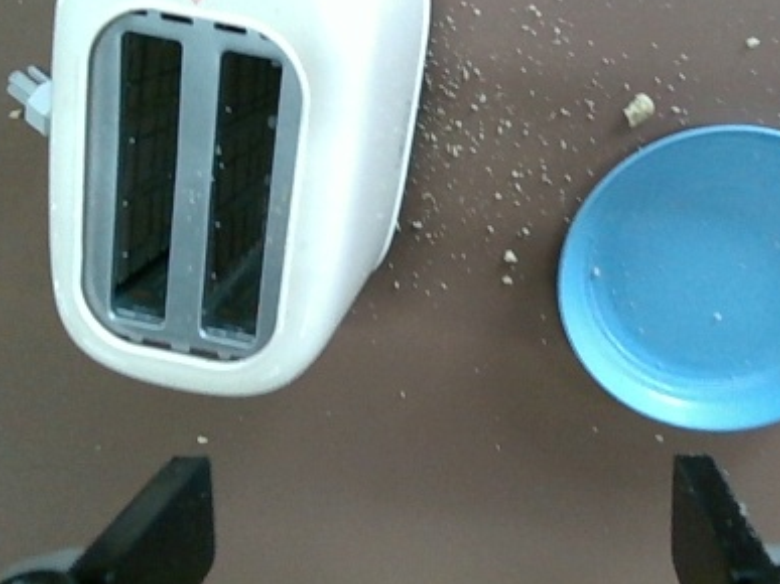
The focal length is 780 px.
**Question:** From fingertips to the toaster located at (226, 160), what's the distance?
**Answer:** approximately 208 mm

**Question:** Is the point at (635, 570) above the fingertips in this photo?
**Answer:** no

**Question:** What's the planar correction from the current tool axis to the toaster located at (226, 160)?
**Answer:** left by 103 mm, then up by 55 mm

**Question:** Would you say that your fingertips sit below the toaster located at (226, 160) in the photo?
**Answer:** yes

